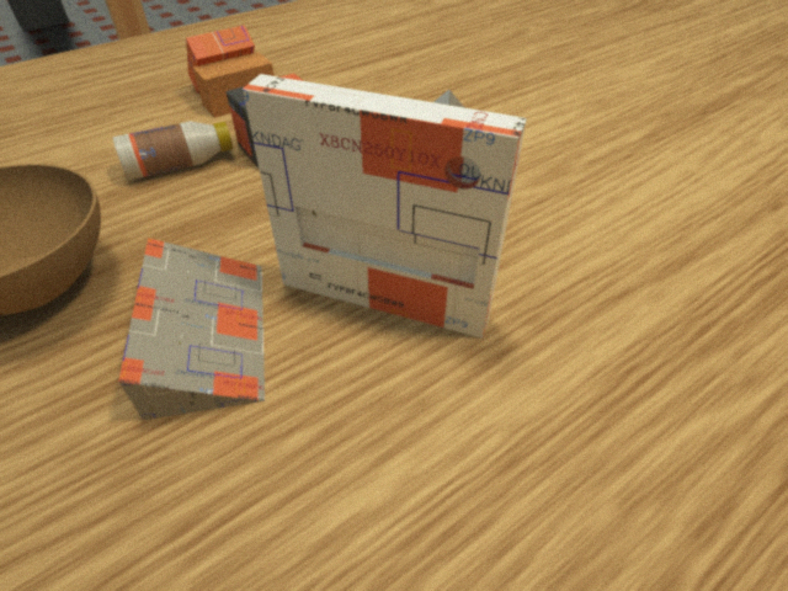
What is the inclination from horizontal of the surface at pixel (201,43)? 35°
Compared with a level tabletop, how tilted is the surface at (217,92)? 90°
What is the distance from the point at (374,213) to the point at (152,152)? 12.0 inches
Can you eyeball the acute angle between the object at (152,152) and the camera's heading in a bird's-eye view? 65°
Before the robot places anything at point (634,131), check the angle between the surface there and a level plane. 0°
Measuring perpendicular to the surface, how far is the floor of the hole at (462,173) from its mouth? 0.3 inches
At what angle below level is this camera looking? 46°
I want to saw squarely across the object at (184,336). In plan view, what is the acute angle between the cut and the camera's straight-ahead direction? 79°
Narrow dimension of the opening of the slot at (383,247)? 1.5 inches
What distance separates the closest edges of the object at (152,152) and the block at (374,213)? 7.6 inches
